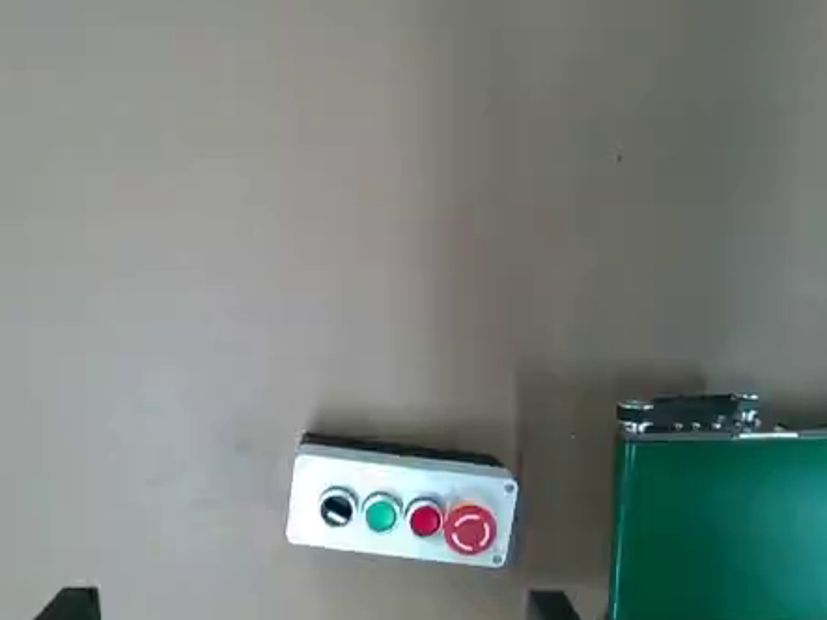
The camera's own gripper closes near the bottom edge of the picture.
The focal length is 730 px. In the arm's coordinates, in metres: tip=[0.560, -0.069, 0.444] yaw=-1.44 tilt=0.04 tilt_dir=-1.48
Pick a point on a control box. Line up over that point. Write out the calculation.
Control box: pixel (400, 507)
Spot straight below the gripper: (336, 359)
Error right in the picture ≈ 0.047 m
Error up in the picture ≈ -0.103 m
Picture right, in the arm's axes = (cos(yaw), sin(yaw)) = (cos(-1.44), sin(-1.44)) = (0.130, -0.991)
Picture up, in the arm's axes = (-sin(yaw), cos(yaw)) = (0.991, 0.130)
Move = error right · picture right + error up · picture up = 0.047 · (0.130, -0.991) + (-0.103) · (0.991, 0.130) = (-0.096, -0.060) m
New position = tip + move = (0.560, -0.069) + (-0.096, -0.060) = (0.464, -0.129) m
Distance to move = √((-0.096)² + (-0.060)²) = 0.113 m
Already lined up (within 0.02 m)? 0.113 ≥ 0.02, so no
